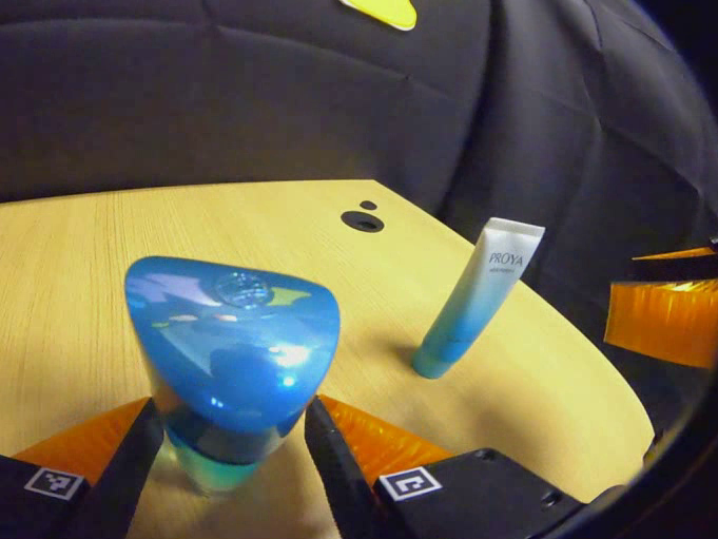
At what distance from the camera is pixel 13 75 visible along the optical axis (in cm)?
13.7

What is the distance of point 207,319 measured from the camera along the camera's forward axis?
7.2 cm

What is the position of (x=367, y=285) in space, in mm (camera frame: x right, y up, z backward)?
(9, -18, -353)

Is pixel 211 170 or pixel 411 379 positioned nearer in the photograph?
pixel 411 379

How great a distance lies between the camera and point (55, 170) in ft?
0.817

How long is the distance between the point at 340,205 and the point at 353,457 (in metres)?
0.408

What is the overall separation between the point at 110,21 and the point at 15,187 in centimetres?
24.5

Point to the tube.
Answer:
(480,296)

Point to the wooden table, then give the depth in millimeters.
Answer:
[37,275], 200 millimeters

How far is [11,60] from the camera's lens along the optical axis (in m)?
0.123

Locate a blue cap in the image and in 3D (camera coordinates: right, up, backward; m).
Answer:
(232, 360), at (-0.026, -0.023, -0.069)

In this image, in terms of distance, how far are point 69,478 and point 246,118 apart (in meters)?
0.412

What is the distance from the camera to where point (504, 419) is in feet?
0.838

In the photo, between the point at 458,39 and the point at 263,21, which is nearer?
the point at 263,21

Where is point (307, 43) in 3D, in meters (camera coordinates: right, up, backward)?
(-0.035, 0.299, -0.319)

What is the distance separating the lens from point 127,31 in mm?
187

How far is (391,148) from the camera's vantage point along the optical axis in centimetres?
53.8

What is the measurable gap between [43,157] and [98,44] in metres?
0.158

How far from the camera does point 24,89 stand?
159 mm
